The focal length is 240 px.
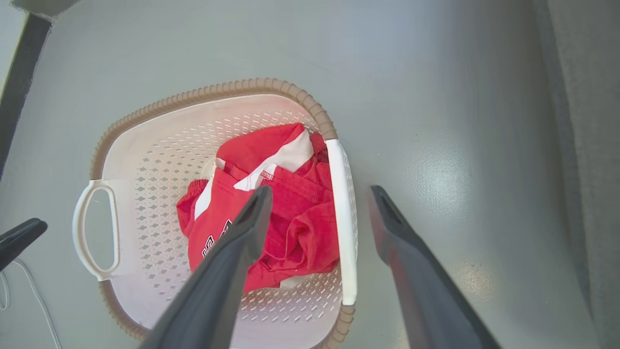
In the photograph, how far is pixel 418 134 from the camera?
26.0 cm

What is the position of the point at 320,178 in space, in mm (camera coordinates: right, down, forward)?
(10, 4, 222)

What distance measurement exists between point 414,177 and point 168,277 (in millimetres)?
301

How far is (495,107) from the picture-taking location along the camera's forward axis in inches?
9.31

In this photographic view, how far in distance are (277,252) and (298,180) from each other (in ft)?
0.204

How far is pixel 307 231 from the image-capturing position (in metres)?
0.192

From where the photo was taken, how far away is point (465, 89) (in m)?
0.246

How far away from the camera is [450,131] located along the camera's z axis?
0.818ft

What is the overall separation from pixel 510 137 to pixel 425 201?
103 mm

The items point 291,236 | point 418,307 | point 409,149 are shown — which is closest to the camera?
point 418,307

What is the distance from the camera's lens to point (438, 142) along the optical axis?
0.253 metres

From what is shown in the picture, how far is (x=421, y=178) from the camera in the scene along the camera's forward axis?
25.6cm

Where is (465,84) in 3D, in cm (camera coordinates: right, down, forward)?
(16.4, -9.4, 24.6)

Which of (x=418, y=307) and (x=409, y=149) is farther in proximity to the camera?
(x=409, y=149)

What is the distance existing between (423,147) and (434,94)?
5.8 cm

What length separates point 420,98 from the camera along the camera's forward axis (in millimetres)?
261

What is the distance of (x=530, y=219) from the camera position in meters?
0.224

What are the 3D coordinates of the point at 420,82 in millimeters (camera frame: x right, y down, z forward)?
(123, -101, 261)

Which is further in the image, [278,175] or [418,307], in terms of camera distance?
[278,175]

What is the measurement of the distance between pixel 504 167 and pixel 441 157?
59 mm

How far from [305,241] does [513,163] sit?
0.218 m

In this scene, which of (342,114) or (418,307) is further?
(342,114)

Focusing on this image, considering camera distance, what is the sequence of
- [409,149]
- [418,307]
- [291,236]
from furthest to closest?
1. [409,149]
2. [291,236]
3. [418,307]
